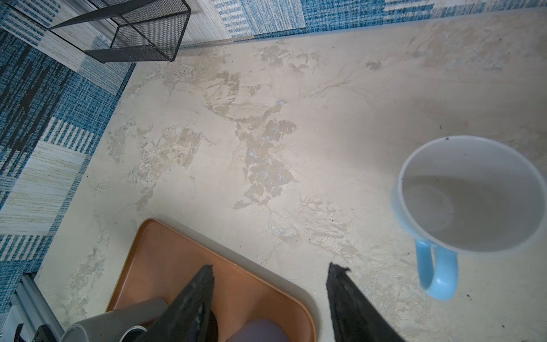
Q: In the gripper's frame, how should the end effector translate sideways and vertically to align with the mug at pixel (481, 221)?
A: Aligning the claw with the mug at pixel (481, 221) in gripper coordinates takes 19.4 cm to the right and 3.1 cm down.
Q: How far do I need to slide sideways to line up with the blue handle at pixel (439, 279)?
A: Measured sideways from the fingers, the position of the blue handle at pixel (439, 279) is 12.6 cm to the right.
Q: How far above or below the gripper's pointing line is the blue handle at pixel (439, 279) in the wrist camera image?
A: Looking through the wrist camera, the vertical separation between the gripper's forward line and the blue handle at pixel (439, 279) is 4.4 cm down.
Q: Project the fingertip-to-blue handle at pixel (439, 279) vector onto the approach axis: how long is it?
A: Depth-wise, along the approach, the blue handle at pixel (439, 279) lies in front of the fingers by 2.9 cm.
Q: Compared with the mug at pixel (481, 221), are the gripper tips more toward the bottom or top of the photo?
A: The gripper tips are nearer the bottom of the photo than the mug at pixel (481, 221).
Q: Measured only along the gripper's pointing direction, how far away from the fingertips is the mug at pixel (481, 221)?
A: The approach depth from the fingertips to the mug at pixel (481, 221) is about 7.2 cm.
